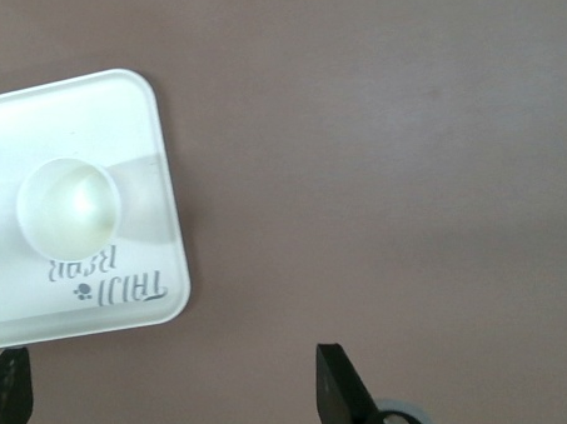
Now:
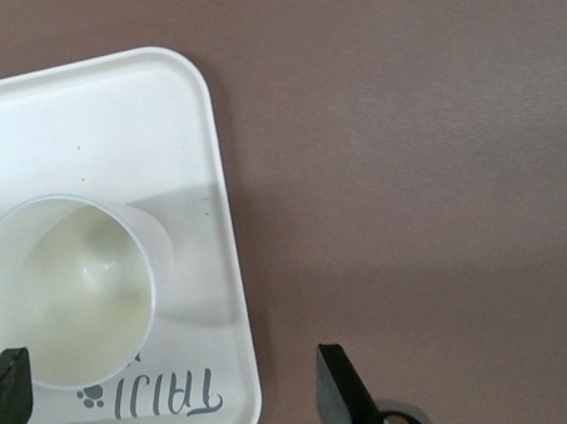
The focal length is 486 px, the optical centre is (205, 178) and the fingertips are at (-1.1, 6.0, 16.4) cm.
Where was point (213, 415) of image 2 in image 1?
[161, 299]
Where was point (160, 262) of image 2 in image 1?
[126, 202]
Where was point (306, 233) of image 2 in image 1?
[217, 183]
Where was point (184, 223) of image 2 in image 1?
[141, 178]
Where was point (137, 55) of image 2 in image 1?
[109, 74]
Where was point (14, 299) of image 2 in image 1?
[39, 221]
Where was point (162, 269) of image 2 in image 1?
[127, 207]
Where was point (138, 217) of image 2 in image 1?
[112, 174]
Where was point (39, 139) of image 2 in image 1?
[46, 127]
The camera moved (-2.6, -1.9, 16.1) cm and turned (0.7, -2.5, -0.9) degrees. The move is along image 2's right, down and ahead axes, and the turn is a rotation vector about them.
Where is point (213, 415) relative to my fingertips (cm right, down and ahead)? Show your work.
Match in image 1: (161, 299)
Lens distortion: small
With the camera's turn undone = (161, 299) rotated by (-0.7, 2.5, 0.9) degrees = (180, 304)
Shift in y = 304 - 415 = -111 px
Pixels from centre = 304 - 178 = 126 px
Depth = (focal length * move down - pixels from centre * move ahead) / shift = (486 * (-1.9) - 126 * 16.1) / (-111) = (-923.4 - 2028.6) / (-111) = -2952 / (-111) = 26.6 cm
Right of the camera = (x - centre x) * depth / focal length = (213 - 205) * 26.6 / 486 = 0.4 cm
Down from the camera = (y - centre y) * depth / focal length = (415 - 178) * 26.6 / 486 = 13.0 cm
Offset = (right, down, depth) - fingertips = (0.4, 13.0, 26.6) - (-1.1, 6.0, 16.4) = (1.5, 7.0, 10.2) cm
Between the fingers? no
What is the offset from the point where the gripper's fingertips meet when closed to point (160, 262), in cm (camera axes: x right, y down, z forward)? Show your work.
Match in image 1: (126, 202)
Lens distortion: small
With the camera's turn undone = (126, 202) rotated by (-0.7, 2.5, 0.9) degrees = (147, 207)
Shift in y = 207 - 262 = -55 px
Pixels from centre = 207 - 178 = 29 px
Depth = (focal length * move down - pixels from centre * move ahead) / shift = (486 * (-1.9) - 29 * 16.1) / (-55) = (-923.4 - 466.9) / (-55) = -1390.3 / (-55) = 25.3 cm
Right of the camera = (x - centre x) * depth / focal length = (160 - 205) * 25.3 / 486 = -2.3 cm
Down from the camera = (y - centre y) * depth / focal length = (262 - 178) * 25.3 / 486 = 4.4 cm
Offset = (right, down, depth) - fingertips = (-2.3, 4.4, 25.3) - (-1.1, 6.0, 16.4) = (-1.2, -1.6, 8.9) cm
Between the fingers? no
